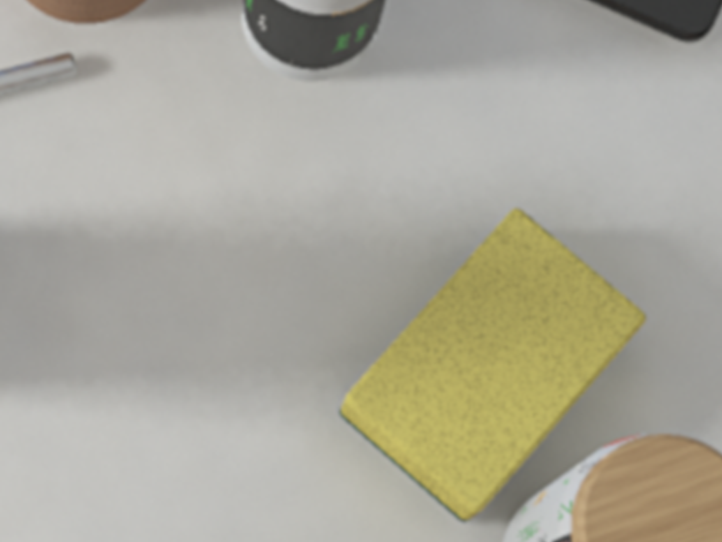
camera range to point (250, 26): 82.3 cm
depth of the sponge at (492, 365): 78.6 cm
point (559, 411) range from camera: 78.4 cm
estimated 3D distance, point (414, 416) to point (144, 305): 11.8 cm
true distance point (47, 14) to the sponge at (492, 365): 23.1 cm
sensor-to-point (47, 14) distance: 83.9 cm
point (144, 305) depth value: 81.6 cm
